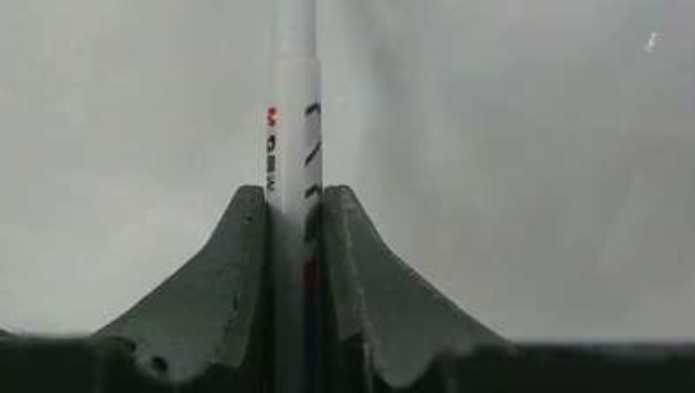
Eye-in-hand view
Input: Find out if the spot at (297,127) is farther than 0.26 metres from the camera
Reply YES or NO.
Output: NO
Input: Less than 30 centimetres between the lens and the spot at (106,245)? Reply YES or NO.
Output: YES
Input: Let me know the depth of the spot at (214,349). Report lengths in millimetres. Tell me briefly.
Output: Measured from the camera, the spot at (214,349) is 74 millimetres away.
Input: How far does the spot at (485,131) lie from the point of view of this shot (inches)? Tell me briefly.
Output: The spot at (485,131) sits 7.4 inches from the camera.
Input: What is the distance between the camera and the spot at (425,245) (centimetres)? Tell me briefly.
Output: Seen from the camera, the spot at (425,245) lies at a depth of 22.0 centimetres.
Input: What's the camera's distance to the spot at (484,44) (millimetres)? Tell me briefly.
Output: From the viewpoint of this photo, the spot at (484,44) is 171 millimetres away.
